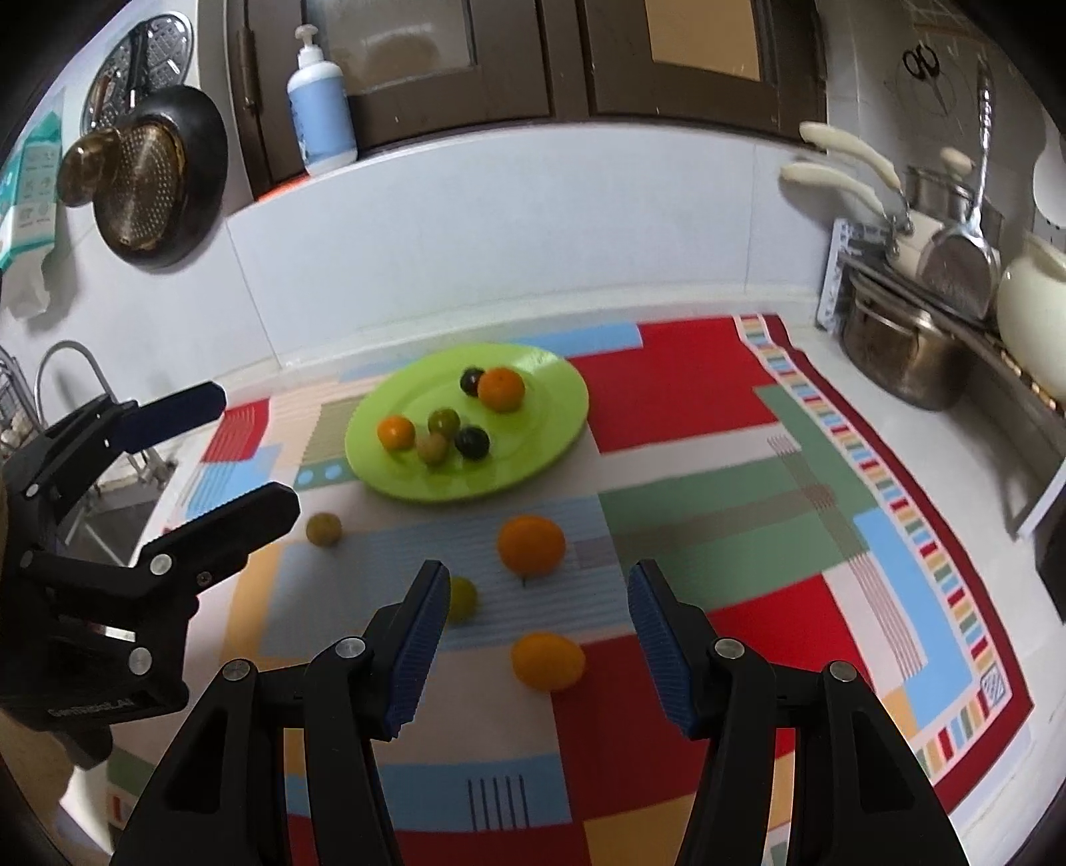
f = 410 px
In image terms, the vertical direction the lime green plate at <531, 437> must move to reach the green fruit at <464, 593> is down.
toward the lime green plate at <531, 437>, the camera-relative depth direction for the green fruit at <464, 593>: farther
